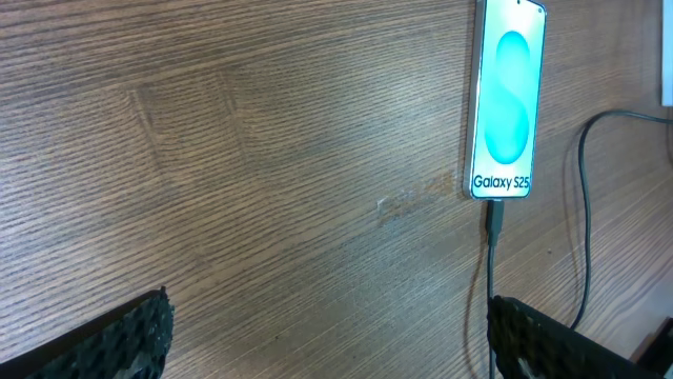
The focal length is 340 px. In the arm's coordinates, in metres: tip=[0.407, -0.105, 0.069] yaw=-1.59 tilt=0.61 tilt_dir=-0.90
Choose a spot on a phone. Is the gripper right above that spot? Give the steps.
Phone: at (510, 22)
Going straight down, the gripper lands at: (255, 247)
Offset right in the image ≈ 0.175 m
Offset up in the image ≈ 0.139 m
Image right, in the arm's axes = (cos(yaw), sin(yaw)) = (cos(-1.59), sin(-1.59)) = (-0.019, -1.000)
Image up, in the arm's axes = (-sin(yaw), cos(yaw)) = (1.000, -0.019)
Move = offset right × image right + offset up × image up = 0.175 × (-0.019, -1.000) + 0.139 × (1.000, -0.019) = (0.136, -0.178) m
Goal = tip + move = (0.407, -0.105) + (0.136, -0.178) = (0.543, -0.283) m
Length of the move = √(0.136² + (-0.178)²) = 0.224 m
Lined up (within 0.02 m)? 0.224 ≥ 0.02, so no
